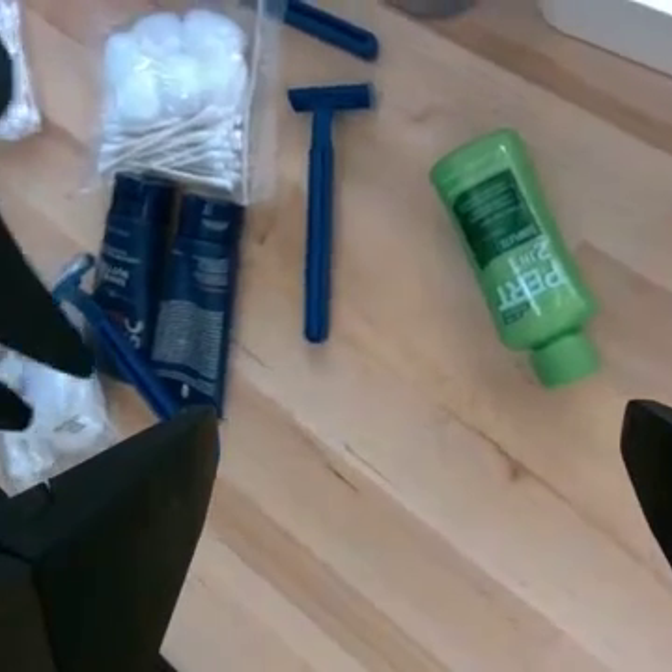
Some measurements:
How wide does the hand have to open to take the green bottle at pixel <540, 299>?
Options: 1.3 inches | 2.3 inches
1.3 inches
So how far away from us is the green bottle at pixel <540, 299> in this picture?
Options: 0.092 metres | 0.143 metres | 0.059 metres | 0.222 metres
0.222 metres
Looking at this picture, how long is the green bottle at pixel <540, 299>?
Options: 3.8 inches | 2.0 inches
3.8 inches
